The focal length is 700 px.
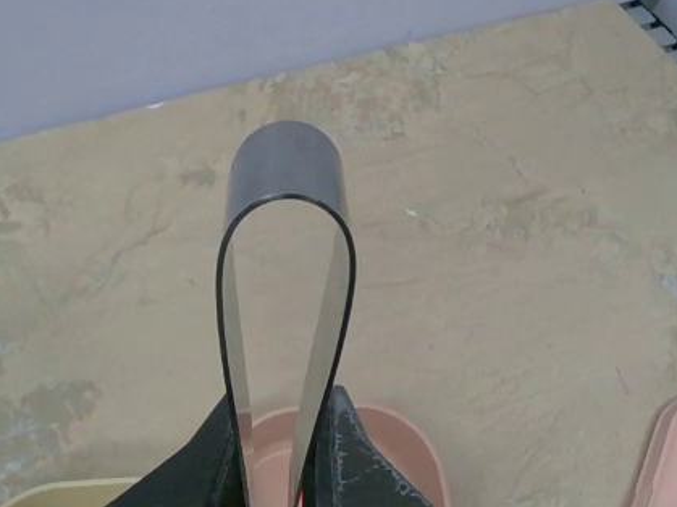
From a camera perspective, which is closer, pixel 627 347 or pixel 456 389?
pixel 456 389

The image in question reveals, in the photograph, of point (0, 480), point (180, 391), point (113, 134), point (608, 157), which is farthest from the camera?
point (608, 157)

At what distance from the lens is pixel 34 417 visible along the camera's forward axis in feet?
1.117

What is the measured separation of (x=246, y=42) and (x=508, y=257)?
222 mm

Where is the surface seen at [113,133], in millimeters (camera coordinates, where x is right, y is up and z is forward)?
(-145, 77, 449)

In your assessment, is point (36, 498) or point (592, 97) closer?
point (36, 498)

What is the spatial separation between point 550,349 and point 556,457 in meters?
0.065

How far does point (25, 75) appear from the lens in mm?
408

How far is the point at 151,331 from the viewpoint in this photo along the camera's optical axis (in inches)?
14.80

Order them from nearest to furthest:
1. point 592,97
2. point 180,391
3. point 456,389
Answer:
point 180,391, point 456,389, point 592,97

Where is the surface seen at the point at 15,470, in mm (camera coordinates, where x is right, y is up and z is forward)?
(-155, -104, 325)

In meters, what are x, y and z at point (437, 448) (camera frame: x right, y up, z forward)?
(0.052, -0.103, 0.362)

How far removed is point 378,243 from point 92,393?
187 millimetres

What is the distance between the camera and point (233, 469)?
0.098m

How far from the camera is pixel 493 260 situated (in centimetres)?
43.5

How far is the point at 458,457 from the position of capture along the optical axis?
36.1cm

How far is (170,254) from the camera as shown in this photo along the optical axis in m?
0.405

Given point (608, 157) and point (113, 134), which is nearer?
point (113, 134)

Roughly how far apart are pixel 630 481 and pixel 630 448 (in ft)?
0.064

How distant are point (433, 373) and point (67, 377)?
196 millimetres

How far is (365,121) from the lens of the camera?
0.485m

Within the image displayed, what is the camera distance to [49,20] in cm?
38.9

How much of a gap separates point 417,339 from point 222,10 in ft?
0.780
